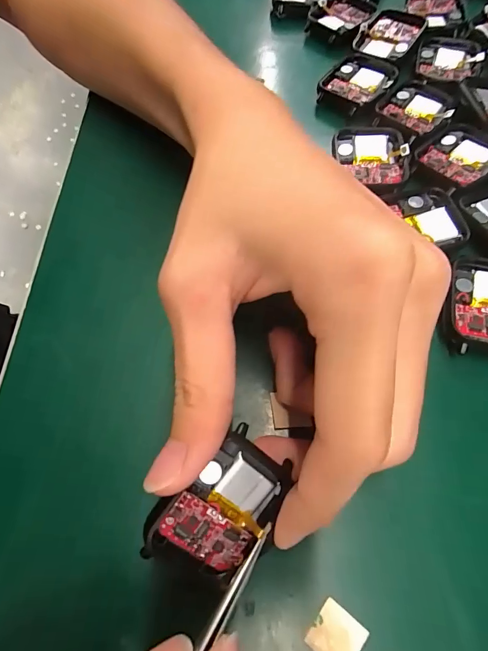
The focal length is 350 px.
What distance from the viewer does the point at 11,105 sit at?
1354mm

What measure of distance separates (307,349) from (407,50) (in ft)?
0.711

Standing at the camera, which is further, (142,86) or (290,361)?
(142,86)

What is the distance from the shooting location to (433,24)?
9.46 inches

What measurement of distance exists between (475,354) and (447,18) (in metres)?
0.240

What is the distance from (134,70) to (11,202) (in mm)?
1299

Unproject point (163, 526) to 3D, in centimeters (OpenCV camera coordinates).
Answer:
(-2.5, 6.2, 10.7)

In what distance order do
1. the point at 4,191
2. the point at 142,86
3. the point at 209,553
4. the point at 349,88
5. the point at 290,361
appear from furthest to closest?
1. the point at 4,191
2. the point at 349,88
3. the point at 142,86
4. the point at 290,361
5. the point at 209,553

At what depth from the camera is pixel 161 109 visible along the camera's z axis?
16.6 cm

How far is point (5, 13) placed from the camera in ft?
0.801

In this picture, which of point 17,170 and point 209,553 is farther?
point 17,170

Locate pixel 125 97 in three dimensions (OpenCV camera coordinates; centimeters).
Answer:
(-6.6, -12.6, 19.4)

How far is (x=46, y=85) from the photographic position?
139.7 cm

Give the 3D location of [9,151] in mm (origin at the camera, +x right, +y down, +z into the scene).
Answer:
(-906, -666, 1333)

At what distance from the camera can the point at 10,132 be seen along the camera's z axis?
1348 millimetres

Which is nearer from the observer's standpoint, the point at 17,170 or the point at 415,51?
the point at 415,51

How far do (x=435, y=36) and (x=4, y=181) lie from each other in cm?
151.5

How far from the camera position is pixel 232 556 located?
0.115m

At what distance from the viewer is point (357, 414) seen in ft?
0.287

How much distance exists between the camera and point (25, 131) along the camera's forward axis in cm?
135.7

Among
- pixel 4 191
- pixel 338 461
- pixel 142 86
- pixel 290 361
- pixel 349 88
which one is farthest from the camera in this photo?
pixel 4 191

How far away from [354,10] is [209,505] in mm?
321

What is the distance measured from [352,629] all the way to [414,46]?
0.305 metres
